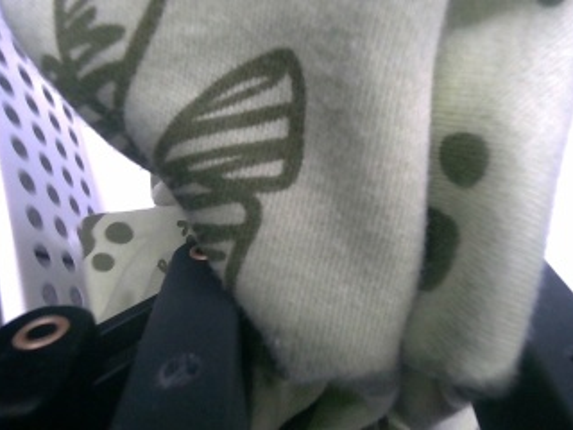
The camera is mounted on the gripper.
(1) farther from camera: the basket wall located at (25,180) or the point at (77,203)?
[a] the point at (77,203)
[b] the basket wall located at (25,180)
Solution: [a]
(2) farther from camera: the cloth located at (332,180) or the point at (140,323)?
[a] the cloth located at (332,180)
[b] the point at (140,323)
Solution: [b]
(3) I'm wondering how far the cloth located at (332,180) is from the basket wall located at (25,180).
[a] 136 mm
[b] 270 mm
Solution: [a]
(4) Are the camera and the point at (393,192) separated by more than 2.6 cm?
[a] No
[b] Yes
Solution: [b]
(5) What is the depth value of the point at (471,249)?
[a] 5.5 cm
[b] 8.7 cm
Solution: [a]
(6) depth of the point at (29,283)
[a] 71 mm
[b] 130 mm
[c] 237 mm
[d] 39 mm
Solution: [b]
